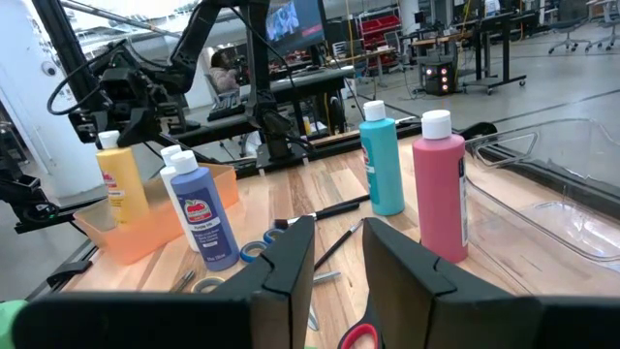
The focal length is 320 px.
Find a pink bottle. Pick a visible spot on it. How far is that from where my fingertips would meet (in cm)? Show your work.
Where the fingertips would meet: pixel (340, 230), depth ≈ 10.9 cm
Pink bottle: pixel (438, 189), depth ≈ 31.0 cm
Ahead = object depth - fingertip depth = 31.0 - 10.9 = 20.1 cm
Right of the fingertips ≈ 11.6 cm
Down from the fingertips ≈ -0.6 cm
Distance = √(ahead² + right² + down²) = √(20.1² + 11.6² + (-0.6)²) = 23.2 cm
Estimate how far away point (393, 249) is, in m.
0.077
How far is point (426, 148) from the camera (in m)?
0.300
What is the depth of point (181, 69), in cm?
59.8
